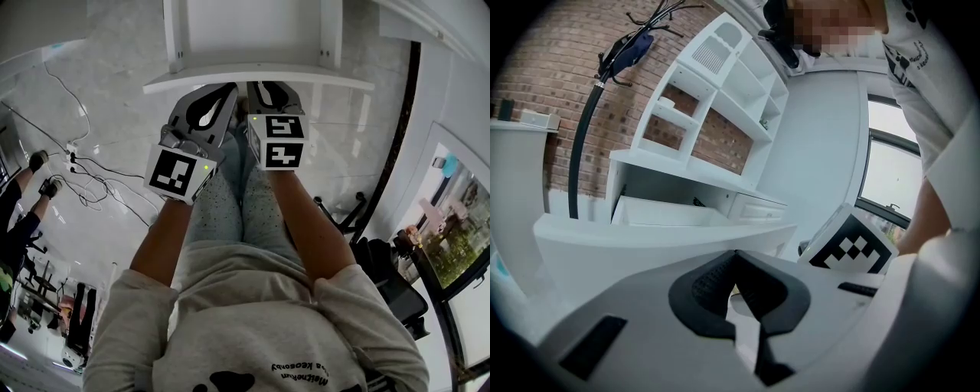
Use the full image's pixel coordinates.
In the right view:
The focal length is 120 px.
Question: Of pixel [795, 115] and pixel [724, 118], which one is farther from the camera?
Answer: pixel [795, 115]

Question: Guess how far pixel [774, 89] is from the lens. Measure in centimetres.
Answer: ~99.8 centimetres

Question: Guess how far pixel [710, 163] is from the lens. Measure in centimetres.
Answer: ~99.4 centimetres

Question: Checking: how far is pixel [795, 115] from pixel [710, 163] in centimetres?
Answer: ~131.9 centimetres

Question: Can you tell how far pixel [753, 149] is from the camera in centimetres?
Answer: ~124.4 centimetres

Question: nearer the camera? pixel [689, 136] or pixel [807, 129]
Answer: pixel [689, 136]

